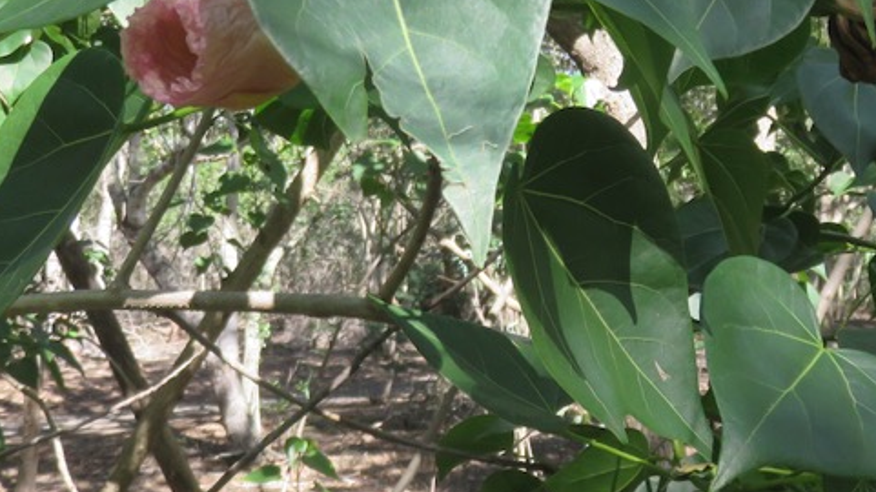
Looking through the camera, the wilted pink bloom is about 23.9 inches away.
